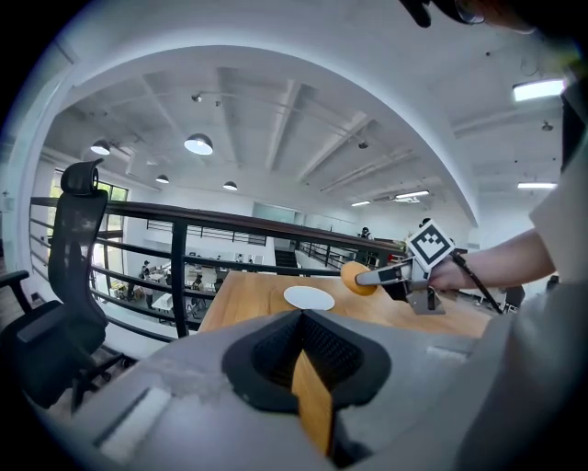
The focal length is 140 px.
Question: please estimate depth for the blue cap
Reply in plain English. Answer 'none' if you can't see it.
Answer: none

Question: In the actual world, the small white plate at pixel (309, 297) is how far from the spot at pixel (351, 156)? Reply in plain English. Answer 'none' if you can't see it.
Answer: My estimate is 4.43 metres.

